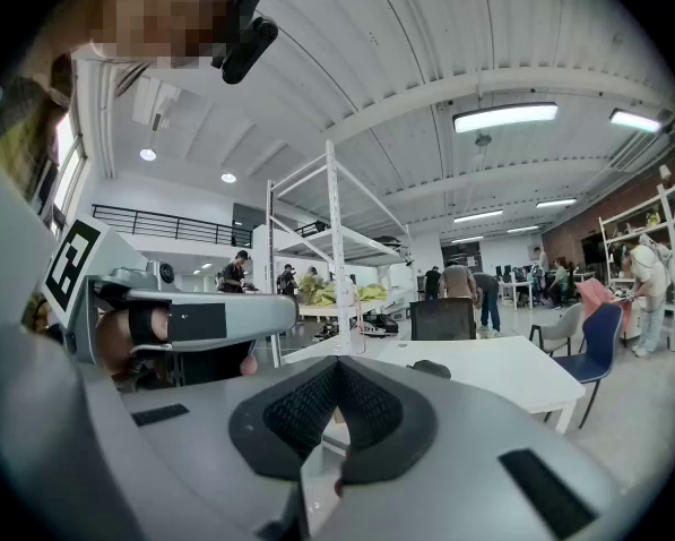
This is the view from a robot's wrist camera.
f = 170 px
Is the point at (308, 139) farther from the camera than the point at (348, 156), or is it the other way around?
point at (348, 156)

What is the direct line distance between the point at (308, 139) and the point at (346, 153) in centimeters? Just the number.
62

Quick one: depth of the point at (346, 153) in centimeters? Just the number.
211

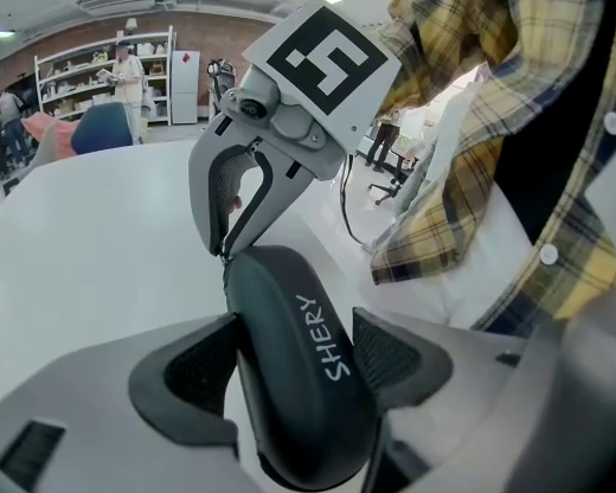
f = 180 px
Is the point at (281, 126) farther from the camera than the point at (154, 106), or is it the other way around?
point at (154, 106)

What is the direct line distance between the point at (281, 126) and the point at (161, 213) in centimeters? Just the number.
20

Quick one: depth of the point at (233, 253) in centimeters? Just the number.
13

